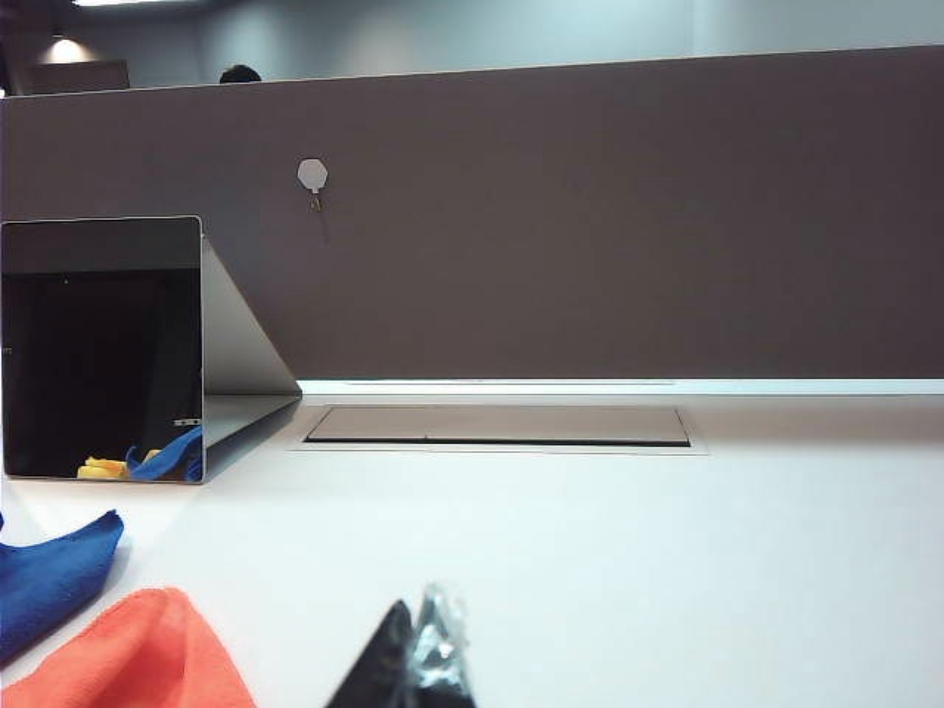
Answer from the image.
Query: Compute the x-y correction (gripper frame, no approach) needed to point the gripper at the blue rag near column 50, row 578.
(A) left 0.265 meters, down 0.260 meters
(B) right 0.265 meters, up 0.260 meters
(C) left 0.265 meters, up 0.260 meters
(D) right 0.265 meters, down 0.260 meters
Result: A
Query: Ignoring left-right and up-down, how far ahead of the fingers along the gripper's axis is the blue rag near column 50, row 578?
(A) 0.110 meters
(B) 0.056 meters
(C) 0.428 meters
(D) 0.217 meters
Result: D
